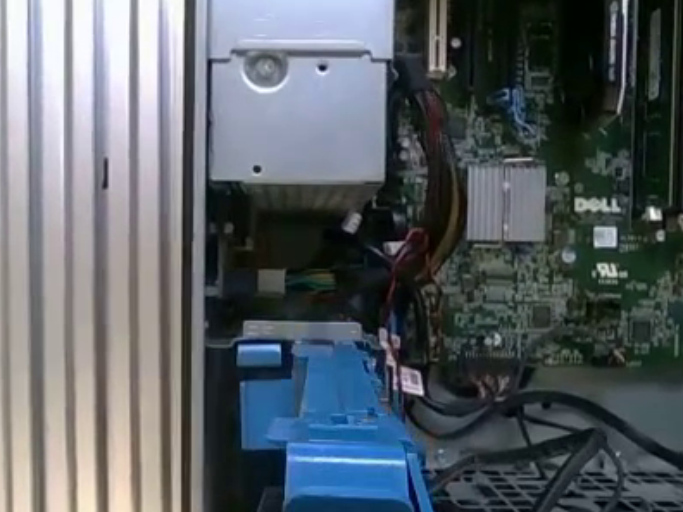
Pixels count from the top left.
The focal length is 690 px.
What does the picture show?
The inside of an open computer case, with a green circuit board, a silver metal box, bundled cables and a blue plastic bracket, beside a ridged metallic surface on the left.
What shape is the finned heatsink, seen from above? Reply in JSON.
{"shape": "rectangular"}
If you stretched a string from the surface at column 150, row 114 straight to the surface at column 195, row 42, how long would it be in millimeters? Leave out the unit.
171
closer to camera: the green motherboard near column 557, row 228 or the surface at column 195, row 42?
surface at column 195, row 42
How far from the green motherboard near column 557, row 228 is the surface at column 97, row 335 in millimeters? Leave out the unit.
274
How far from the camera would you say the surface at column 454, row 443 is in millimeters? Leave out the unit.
404
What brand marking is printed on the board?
The board has "DELL" printed on it in white.
